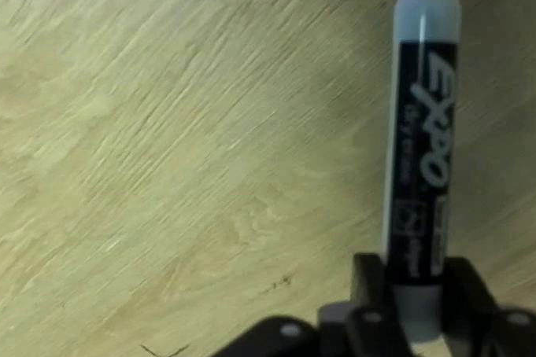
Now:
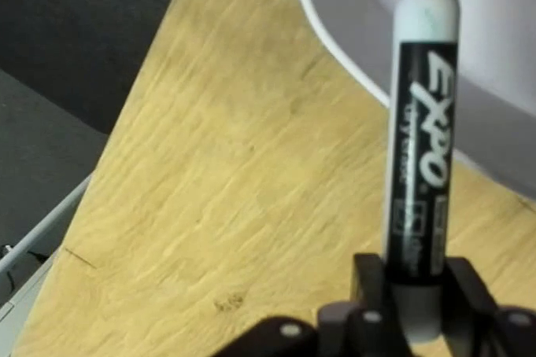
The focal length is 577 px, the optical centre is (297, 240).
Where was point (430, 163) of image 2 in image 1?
moved
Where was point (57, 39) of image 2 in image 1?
out of view
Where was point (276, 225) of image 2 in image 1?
out of view
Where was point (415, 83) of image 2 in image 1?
moved
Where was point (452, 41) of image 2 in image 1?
moved
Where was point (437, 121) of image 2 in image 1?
moved
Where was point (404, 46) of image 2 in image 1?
moved
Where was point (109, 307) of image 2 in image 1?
out of view
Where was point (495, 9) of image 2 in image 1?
out of view
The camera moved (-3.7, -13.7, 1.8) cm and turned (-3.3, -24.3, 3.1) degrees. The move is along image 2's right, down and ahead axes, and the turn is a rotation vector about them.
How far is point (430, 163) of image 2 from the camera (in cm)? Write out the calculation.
Match in image 1: it moved, so can't triangulate
Depth ~ 15.4 cm
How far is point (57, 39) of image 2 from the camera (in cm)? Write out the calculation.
Match in image 1: out of view, so can't triangulate
Depth ~ 121.4 cm
